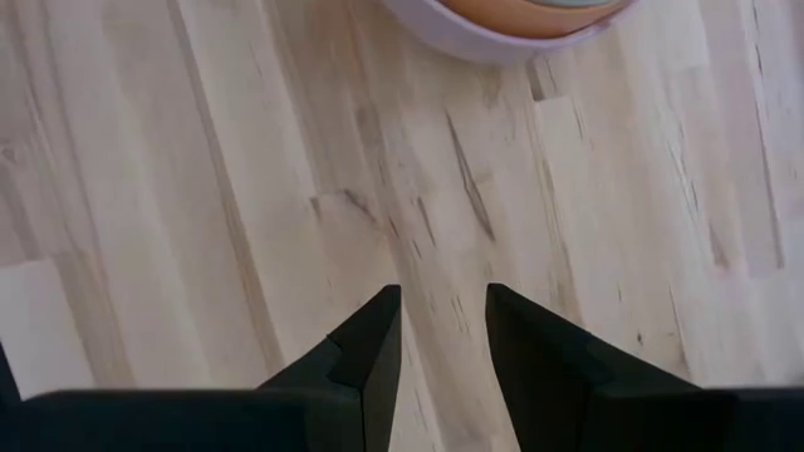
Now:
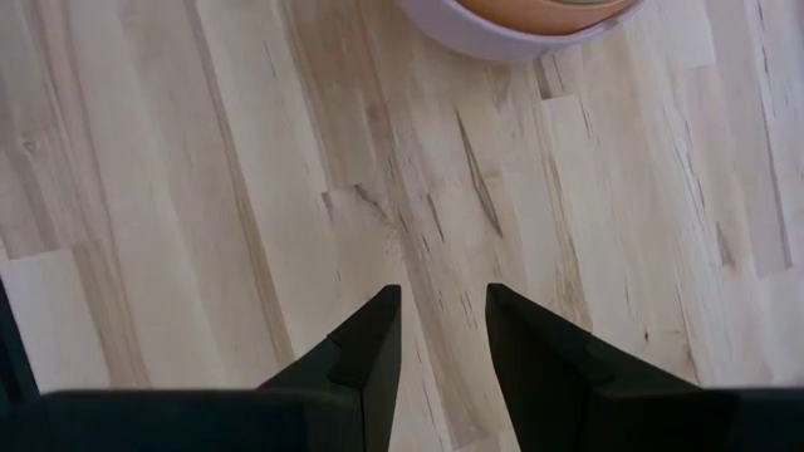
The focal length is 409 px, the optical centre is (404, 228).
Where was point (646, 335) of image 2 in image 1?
[639, 337]
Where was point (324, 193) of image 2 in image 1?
[313, 198]
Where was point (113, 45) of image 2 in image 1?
[94, 49]
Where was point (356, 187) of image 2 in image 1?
[345, 192]
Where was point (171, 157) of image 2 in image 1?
[156, 163]
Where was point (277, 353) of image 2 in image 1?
[266, 359]
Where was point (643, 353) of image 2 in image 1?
[641, 354]
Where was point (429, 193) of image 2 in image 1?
[419, 197]
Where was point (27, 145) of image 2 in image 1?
[6, 152]
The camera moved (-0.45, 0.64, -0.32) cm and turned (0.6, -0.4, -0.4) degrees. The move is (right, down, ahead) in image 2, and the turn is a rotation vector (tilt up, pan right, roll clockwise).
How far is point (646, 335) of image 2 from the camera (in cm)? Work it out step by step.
Match in image 1: (639, 337)
Lens distortion: small
With the camera's turn undone = (639, 337) rotated by (-0.6, 0.4, 0.4) degrees = (643, 344)
Parallax in y = 344 − 335 = 9 px, too small to triangulate
Depth ≈ 33.5 cm
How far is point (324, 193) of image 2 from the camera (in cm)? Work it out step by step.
Match in image 1: (313, 198)
Lens distortion: small
With the camera's turn undone = (313, 198) rotated by (-0.6, 0.4, 0.4) degrees = (316, 202)
Parallax in y = 202 − 193 = 9 px, too small to triangulate
Depth ≈ 27.3 cm
